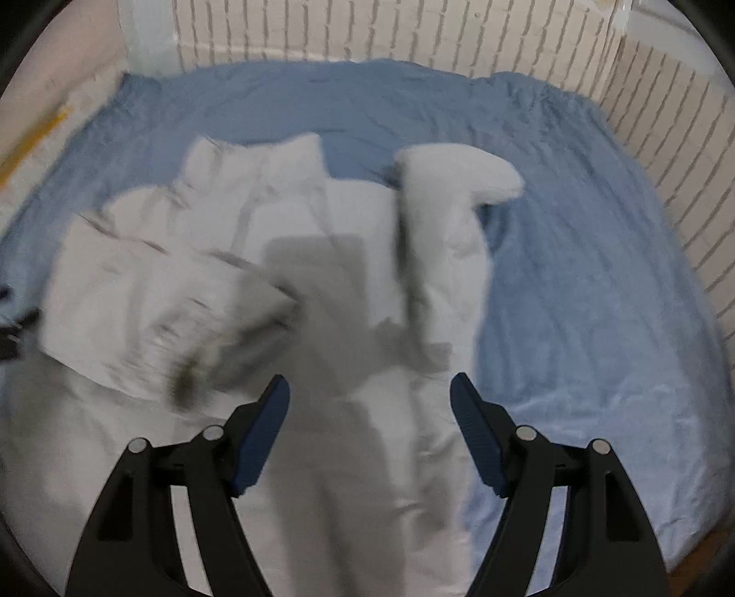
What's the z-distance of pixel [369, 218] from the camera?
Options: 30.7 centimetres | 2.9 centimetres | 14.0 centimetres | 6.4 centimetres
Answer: 30.7 centimetres
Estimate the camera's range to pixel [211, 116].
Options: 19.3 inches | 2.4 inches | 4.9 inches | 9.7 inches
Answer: 19.3 inches
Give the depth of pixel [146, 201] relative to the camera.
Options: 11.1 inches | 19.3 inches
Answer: 11.1 inches
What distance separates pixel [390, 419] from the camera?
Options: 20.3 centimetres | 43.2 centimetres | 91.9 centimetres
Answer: 20.3 centimetres
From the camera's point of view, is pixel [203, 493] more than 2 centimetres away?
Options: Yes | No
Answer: Yes
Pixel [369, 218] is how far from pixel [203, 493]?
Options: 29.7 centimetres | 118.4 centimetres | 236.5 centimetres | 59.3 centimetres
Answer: 29.7 centimetres
